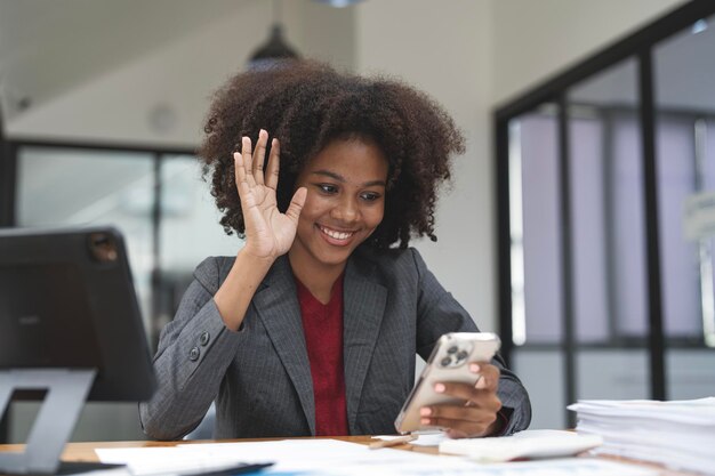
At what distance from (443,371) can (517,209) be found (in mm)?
3639

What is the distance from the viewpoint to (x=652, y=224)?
3619mm

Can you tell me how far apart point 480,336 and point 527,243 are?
11.7 ft

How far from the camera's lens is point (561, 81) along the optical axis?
418cm

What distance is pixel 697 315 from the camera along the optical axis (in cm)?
359

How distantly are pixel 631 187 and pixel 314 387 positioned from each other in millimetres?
2668

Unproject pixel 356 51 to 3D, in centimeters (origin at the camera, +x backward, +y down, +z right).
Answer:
(-474, -105, 0)

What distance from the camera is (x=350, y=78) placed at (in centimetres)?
187

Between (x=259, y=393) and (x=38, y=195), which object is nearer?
(x=259, y=393)

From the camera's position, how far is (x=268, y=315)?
1650 millimetres

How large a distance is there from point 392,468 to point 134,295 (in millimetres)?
383

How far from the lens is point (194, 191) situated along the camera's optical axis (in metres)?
6.13

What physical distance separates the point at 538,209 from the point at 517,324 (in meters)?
0.66

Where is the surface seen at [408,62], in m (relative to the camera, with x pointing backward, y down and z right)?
(-4.68, -0.98, 0.28)

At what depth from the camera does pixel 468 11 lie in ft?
15.9

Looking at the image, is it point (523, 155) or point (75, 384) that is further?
point (523, 155)

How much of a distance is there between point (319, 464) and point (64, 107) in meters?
5.19

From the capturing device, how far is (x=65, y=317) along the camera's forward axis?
1.07 meters

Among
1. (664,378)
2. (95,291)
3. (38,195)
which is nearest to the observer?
(95,291)

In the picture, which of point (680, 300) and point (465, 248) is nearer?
point (680, 300)

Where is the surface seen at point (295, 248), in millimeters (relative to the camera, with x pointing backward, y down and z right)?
(-1793, 22, -132)

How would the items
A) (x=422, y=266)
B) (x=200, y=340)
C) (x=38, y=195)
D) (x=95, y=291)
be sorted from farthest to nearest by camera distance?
(x=38, y=195) > (x=422, y=266) > (x=200, y=340) > (x=95, y=291)

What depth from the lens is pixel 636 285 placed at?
386 cm
